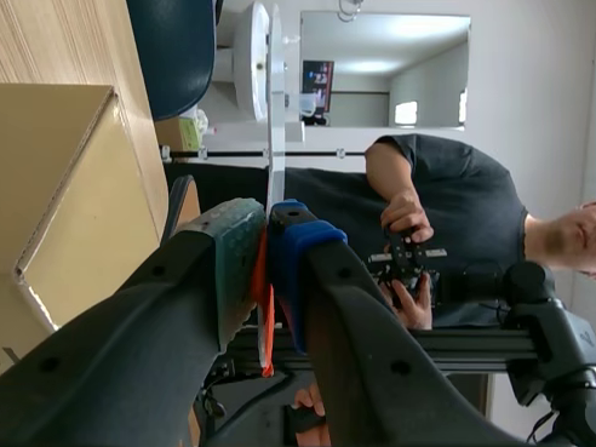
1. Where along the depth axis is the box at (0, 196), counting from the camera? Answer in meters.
about 0.149 m
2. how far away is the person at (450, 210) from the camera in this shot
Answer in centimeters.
about 107.3 cm
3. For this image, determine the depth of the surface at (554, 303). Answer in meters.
about 0.914 m
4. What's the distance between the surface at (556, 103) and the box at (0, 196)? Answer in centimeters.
about 279.3 cm
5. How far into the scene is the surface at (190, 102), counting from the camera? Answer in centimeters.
about 61.0 cm
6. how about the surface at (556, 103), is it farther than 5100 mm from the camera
no
